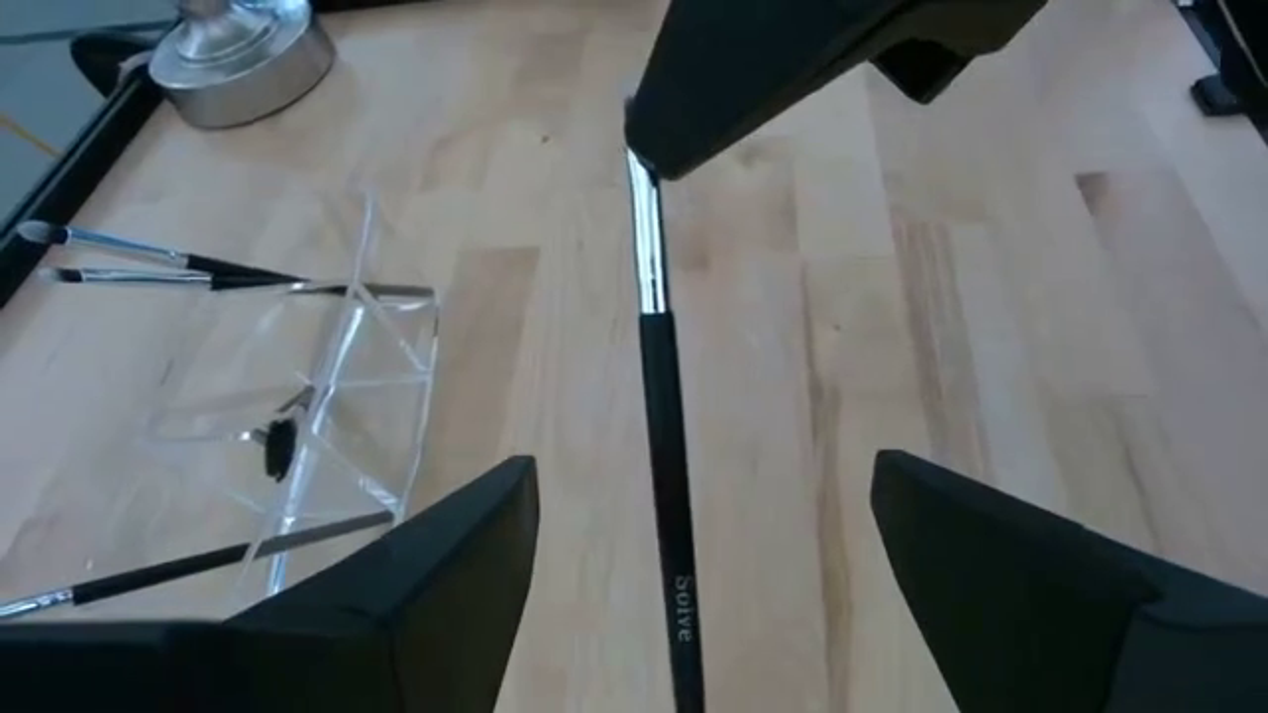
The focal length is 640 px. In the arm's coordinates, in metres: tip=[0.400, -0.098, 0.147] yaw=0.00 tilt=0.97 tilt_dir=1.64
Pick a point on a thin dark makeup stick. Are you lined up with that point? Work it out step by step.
Thin dark makeup stick: pixel (86, 593)
Going straight down, the gripper lands at: (713, 655)
Error right in the picture ≈ -0.189 m
Error up in the picture ≈ 0.008 m
Picture right, in the arm's axes = (cos(yaw), sin(yaw)) = (cos(0.00), sin(0.00)) = (1.000, 0.000)
Picture up, in the arm's axes = (-sin(yaw), cos(yaw)) = (0.000, 1.000)
Move = error right * picture right + error up * picture up = -0.189 * (1.000, 0.000) + 0.008 * (0.000, 1.000) = (-0.189, 0.008) m
Goal = tip + move = (0.400, -0.098) + (-0.189, 0.008) = (0.211, -0.090) m
Distance to move = sqrt((-0.189)^2 + 0.008^2) = 0.189 m
Lined up (within 0.02 m)? 0.189 >= 0.02, so no
